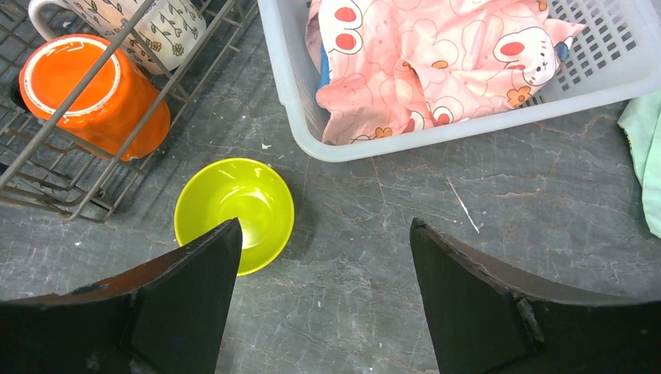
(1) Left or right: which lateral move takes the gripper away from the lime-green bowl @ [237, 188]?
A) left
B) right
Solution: B)
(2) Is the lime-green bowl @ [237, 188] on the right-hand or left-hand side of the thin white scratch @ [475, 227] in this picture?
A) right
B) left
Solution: B)
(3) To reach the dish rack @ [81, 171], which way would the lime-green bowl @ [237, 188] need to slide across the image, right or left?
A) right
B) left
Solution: B)
